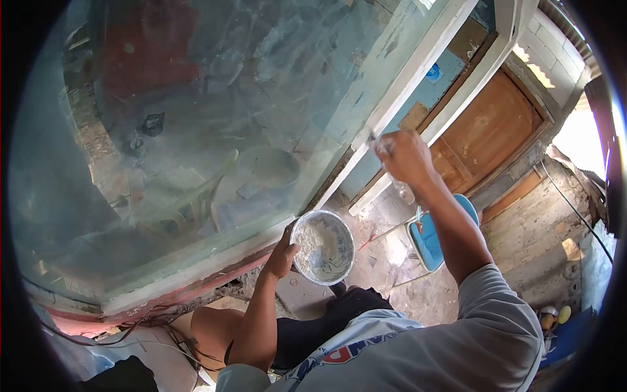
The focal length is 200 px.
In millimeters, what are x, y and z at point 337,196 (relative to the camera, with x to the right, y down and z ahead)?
(185, 75, 1699)

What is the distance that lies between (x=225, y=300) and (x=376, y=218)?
1.484 m

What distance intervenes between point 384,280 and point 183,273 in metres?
1.472

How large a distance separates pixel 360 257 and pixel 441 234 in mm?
1294

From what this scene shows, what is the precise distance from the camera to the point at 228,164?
1429mm

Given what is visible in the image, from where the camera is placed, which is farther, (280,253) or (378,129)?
(280,253)

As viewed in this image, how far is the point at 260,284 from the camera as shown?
40.7 centimetres

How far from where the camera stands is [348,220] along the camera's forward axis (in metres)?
1.651

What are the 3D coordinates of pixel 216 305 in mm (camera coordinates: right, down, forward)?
(-359, 425, 566)

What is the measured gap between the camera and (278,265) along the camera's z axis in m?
0.425

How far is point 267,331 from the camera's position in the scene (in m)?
0.337

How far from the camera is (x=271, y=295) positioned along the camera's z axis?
402 mm

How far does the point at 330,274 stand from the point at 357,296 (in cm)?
22.7

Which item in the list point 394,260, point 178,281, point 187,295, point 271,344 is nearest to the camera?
point 271,344

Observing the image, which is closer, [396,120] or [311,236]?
[311,236]

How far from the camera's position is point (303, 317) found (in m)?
0.666

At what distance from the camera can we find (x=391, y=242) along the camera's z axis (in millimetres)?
1679

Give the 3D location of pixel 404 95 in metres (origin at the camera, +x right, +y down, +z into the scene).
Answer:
(0.167, -0.172, 0.323)

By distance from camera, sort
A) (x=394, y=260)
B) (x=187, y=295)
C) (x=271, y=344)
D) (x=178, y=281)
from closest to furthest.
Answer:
(x=271, y=344)
(x=178, y=281)
(x=187, y=295)
(x=394, y=260)

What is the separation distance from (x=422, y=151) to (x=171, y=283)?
0.673 m

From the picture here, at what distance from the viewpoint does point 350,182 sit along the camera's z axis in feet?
5.074

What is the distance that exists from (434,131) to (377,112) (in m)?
0.821

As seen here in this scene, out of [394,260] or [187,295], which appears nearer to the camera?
[187,295]
